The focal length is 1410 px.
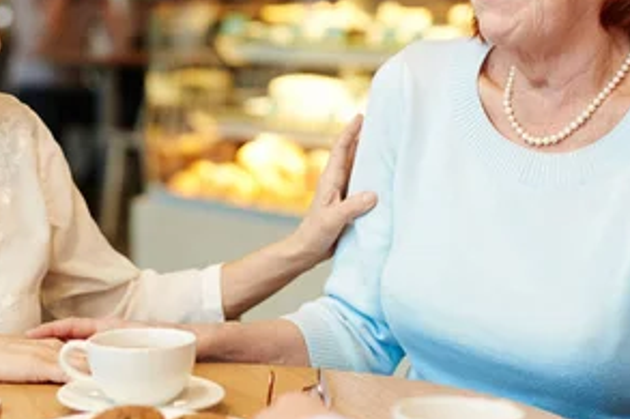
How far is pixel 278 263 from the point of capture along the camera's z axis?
96.2 inches

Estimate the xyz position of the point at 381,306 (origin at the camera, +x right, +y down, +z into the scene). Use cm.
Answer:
(11, 16, 235)

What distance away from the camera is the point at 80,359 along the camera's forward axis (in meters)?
1.94

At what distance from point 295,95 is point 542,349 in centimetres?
330

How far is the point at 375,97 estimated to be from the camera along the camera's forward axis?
242 cm

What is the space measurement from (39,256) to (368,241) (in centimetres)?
55

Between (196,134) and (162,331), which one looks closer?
(162,331)

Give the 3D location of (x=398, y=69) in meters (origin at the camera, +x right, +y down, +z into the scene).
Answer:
(0.14, -0.24, 2.41)

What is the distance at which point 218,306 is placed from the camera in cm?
245

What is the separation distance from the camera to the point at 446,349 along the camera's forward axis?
7.26 ft

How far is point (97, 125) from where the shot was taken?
7756 millimetres

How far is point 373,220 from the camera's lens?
2.37 metres

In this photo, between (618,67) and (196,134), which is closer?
(618,67)

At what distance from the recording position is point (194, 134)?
5676 mm

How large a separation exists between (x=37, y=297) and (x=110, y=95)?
548cm

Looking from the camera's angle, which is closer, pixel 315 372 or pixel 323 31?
pixel 315 372

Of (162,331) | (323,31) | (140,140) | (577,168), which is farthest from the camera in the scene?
(140,140)

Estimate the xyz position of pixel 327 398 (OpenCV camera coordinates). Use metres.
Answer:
(0.02, 0.23, 1.76)

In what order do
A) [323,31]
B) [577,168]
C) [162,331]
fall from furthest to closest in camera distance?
[323,31]
[577,168]
[162,331]

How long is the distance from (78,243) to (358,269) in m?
0.49

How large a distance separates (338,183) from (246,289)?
0.24 meters

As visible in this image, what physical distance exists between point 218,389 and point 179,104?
396 cm

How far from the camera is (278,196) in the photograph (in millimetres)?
5371
